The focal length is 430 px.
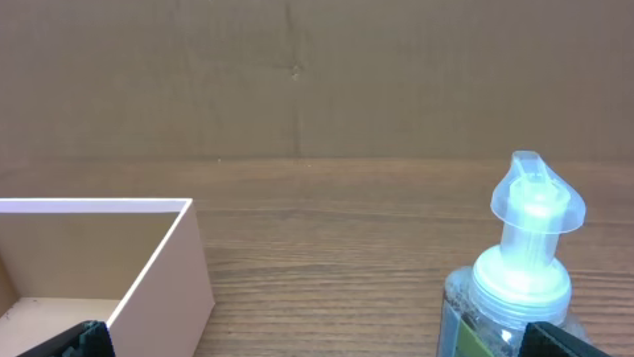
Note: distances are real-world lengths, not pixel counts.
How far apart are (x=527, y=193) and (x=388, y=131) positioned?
0.421 m

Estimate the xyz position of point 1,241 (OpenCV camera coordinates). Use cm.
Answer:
(-26.3, 5.2, 34.9)

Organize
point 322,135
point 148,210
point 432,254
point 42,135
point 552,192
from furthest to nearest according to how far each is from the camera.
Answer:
point 42,135
point 322,135
point 432,254
point 148,210
point 552,192

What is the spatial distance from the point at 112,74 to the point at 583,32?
2.014ft

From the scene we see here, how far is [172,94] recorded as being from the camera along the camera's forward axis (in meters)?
0.609

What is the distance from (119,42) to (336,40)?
29.6 centimetres

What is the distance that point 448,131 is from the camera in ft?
1.933

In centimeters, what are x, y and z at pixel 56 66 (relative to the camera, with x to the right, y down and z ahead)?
(-37.5, -16.1, 61.0)

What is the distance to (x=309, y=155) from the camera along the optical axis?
62.9cm

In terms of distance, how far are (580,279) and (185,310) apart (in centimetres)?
33.1

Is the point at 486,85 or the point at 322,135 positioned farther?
the point at 322,135

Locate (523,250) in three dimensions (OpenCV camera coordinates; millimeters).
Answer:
(91, 32, 189)

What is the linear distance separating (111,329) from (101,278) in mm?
174

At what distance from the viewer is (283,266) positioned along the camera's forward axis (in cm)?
40.7

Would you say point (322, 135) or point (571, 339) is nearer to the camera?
point (571, 339)

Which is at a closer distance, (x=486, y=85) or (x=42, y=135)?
(x=486, y=85)

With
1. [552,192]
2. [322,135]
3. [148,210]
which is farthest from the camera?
[322,135]

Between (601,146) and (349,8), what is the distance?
1.247 feet

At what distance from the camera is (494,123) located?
0.577 meters

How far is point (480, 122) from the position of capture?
0.579 m

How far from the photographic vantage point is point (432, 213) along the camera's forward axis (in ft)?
1.571

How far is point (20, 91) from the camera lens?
2.080 feet

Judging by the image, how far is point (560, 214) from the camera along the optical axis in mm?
179
